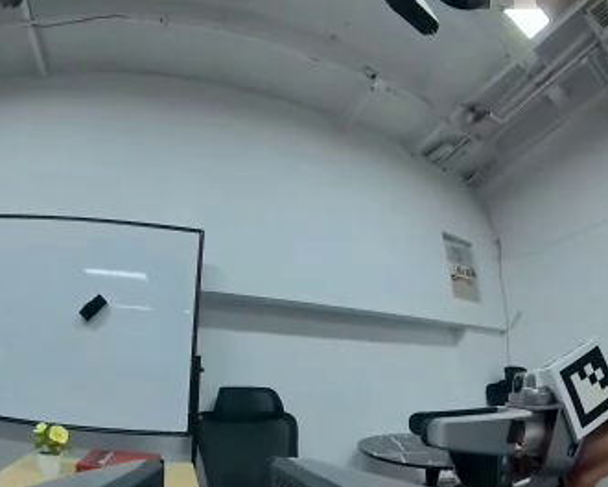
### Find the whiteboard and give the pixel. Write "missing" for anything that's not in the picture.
[78, 320]

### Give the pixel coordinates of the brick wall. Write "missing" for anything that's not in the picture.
missing

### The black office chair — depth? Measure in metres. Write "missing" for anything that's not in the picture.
0.962

